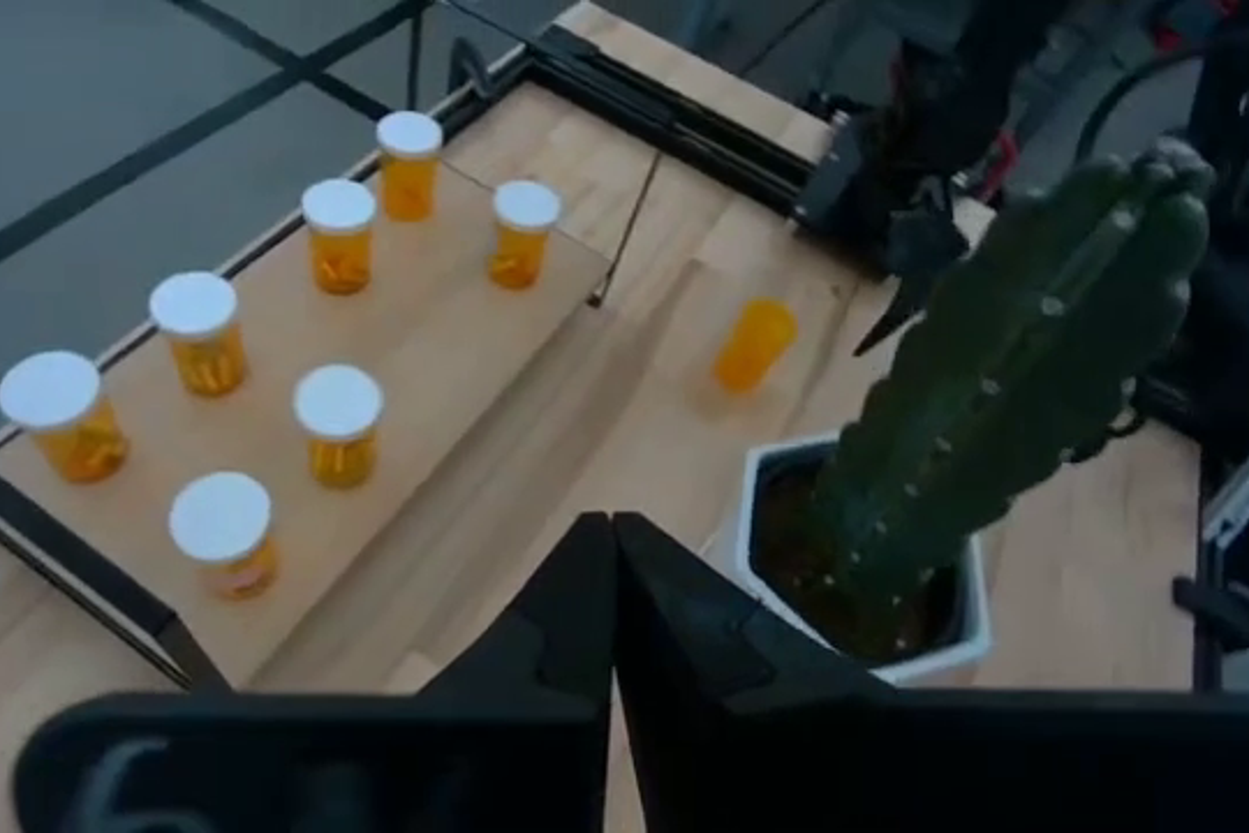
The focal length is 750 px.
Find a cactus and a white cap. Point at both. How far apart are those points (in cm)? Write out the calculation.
Cactus: at (1055, 313), depth ≈ 22.9 cm
White cap: at (341, 396), depth ≈ 39.5 cm
Difference across the image ≈ 26.7 cm
Depth difference = 39.5 - 22.9 = 16.6 cm
Straight-line distance = √(difference across the image² + depth difference²) = √(26.7² + 16.6²) = 31.4 cm
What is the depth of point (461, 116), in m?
0.705
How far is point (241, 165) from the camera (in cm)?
184.8
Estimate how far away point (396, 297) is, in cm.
52.7
